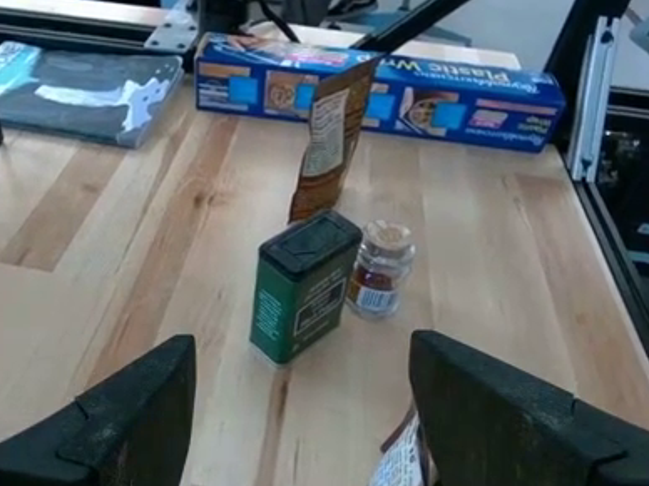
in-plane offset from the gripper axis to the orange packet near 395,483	47 mm to the right; 96 mm down
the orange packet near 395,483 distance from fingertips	128 mm
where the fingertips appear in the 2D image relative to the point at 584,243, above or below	below
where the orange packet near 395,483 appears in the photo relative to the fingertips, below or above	below
